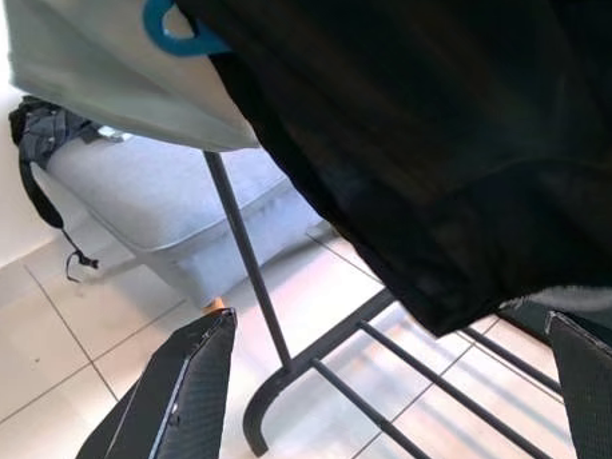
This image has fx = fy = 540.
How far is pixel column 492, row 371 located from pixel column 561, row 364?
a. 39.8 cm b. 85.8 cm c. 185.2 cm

b.

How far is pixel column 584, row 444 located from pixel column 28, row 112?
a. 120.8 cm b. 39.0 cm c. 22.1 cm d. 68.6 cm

a.

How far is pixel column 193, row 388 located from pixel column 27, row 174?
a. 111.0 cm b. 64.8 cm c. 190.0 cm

a.

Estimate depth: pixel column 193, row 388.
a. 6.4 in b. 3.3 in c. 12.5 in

b.

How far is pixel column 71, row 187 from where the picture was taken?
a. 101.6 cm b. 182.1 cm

a.

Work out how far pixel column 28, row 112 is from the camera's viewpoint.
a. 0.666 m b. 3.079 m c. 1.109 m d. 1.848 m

c.

